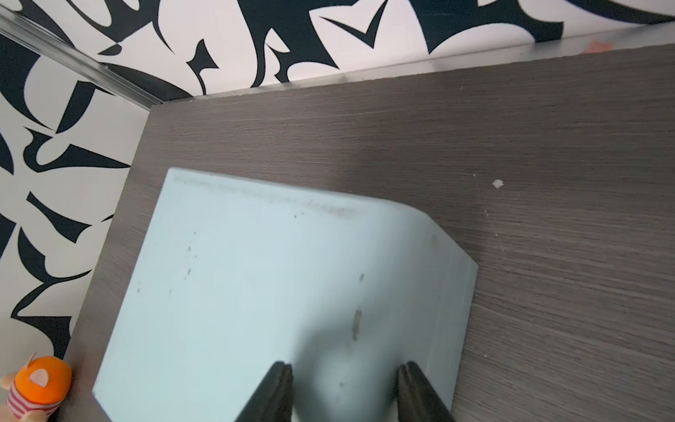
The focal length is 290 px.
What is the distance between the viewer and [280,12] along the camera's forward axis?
1.101ft

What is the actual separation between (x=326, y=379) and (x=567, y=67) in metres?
0.289

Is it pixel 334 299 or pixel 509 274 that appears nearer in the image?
pixel 334 299

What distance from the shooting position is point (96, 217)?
656mm

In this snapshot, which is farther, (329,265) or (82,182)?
(82,182)

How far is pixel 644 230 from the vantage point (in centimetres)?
17.9

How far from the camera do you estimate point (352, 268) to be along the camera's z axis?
97 mm

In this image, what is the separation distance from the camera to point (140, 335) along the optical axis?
17.1cm

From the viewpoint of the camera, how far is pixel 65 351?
0.644 m

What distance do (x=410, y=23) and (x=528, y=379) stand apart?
12.20 inches

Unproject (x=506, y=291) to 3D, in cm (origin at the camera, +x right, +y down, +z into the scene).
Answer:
(13.0, 5.7, 21.2)

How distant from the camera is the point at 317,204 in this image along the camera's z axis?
0.116 meters

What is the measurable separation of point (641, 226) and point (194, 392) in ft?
0.913

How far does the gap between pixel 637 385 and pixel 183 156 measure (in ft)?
2.062

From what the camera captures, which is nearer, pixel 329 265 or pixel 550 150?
pixel 329 265

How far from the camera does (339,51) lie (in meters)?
0.360

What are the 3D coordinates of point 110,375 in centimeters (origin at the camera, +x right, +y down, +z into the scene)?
(-13.7, 9.3, 17.9)

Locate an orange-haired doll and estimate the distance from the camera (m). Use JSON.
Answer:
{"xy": [32, 392], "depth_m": 0.500}
